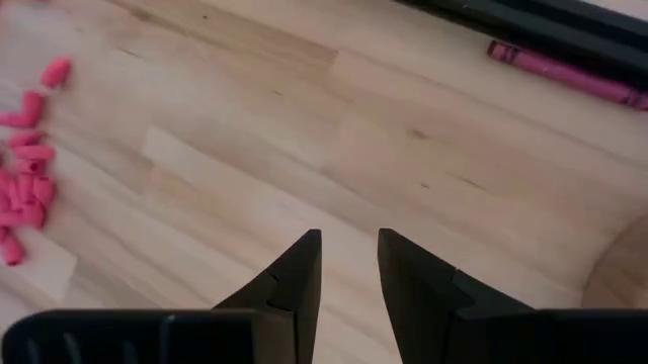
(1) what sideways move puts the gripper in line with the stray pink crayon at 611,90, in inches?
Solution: right: 5.1
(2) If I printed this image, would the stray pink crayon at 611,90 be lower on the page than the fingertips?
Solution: no
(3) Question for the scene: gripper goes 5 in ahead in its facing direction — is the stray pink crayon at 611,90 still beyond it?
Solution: no
